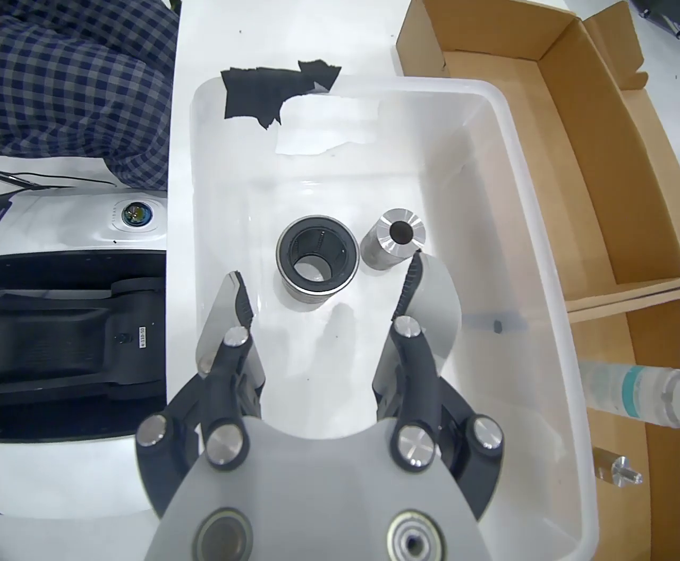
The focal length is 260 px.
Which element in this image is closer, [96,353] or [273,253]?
[273,253]

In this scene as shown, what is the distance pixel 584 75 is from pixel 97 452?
0.840 meters

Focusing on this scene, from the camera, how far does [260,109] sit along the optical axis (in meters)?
0.155

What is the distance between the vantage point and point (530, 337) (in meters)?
0.147

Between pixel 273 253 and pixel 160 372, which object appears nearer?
pixel 273 253

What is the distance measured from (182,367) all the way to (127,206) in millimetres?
397

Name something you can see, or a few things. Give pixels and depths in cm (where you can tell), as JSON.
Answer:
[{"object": "bearing", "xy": [316, 259]}, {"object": "steel cylinder", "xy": [391, 245], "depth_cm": 18.1}]

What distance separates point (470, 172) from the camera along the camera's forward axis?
0.597ft

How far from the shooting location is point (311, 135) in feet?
0.590

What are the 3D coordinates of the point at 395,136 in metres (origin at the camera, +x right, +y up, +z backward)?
(0.050, 0.101, -0.187)

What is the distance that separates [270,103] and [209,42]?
204 millimetres

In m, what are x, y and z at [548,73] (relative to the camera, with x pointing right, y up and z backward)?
(0.283, 0.253, -0.291)

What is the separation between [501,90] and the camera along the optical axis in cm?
28.4

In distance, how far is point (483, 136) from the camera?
0.167 m

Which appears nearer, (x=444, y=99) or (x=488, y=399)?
(x=444, y=99)

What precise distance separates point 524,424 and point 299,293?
170mm

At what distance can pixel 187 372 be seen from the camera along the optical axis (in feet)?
0.643

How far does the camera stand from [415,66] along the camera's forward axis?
0.244 metres
